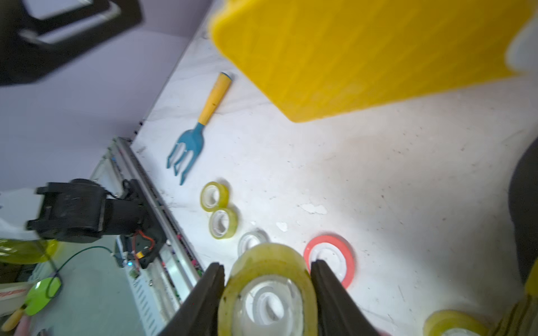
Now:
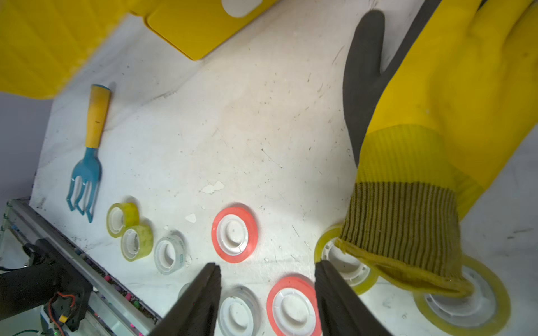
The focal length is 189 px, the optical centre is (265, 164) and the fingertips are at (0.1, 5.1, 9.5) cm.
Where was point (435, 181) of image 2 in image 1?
out of view
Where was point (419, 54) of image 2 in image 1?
out of view
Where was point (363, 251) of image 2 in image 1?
out of view
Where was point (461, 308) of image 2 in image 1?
out of view
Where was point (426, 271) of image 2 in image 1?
out of view
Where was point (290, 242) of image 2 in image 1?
[392, 302]
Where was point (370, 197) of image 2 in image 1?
out of view
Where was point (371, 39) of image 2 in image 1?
out of view
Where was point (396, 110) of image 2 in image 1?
out of view
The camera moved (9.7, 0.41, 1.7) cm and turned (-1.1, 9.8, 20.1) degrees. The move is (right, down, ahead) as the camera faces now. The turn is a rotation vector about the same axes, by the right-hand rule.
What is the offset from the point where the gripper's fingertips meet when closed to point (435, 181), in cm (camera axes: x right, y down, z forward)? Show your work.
In image 1: out of view, so can't triangulate
Depth ≈ 11.0 cm
Right of the camera = (x − centre x) × depth / focal length = (435 − 265) × 11.0 / 189 = 9.9 cm
Down from the camera = (y − centre y) × depth / focal length = (181 − 164) × 11.0 / 189 = 1.0 cm
From the fingertips = (right, down, depth) − fingertips = (9.9, 1.0, 11.0) − (0.1, 5.1, 9.5) = (9.8, -4.1, 1.5) cm
Between the fingers? no
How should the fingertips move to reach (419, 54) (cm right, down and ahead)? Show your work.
In image 1: out of view, so can't triangulate
Depth ≈ 12.4 cm
Right of the camera ≈ 10.1 cm
Down from the camera ≈ -6.7 cm
From the fingertips = (right, down, depth) − fingertips = (10.1, -6.7, 12.4) − (0.1, 5.1, 9.5) = (10.0, -11.8, 2.9) cm
Between the fingers? no
